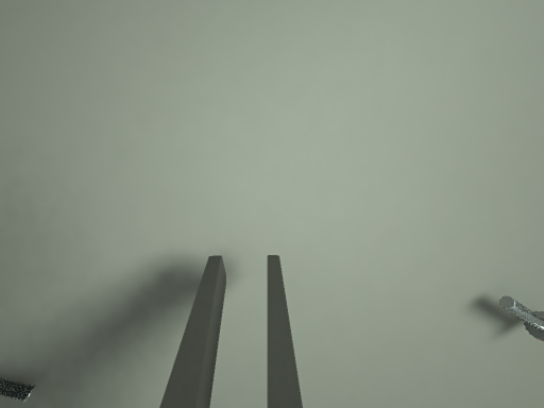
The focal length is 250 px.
Along the approach axis only, how far from the fingertips to the bolt at (526,317)? Tell me briefly.
Answer: Close to 0.007 m.
Of pixel (456,94) and pixel (502,294), which is nearer to your fingertips? Tell me briefly.
Answer: closer: pixel (456,94)
How far forward of the tool tip is pixel (431,86), along the tool axis? Tell me briefly.
Answer: 0.046 m in the pointing direction.
How far apart sideways are the gripper tips and the bolt at (526,317), and in what direction? Tell me briefly.
Answer: Roughly 0.169 m right.
Which way must you shift to be aligned with pixel (431,86): left or right? Tell me briefly.
Answer: I'm going with right.
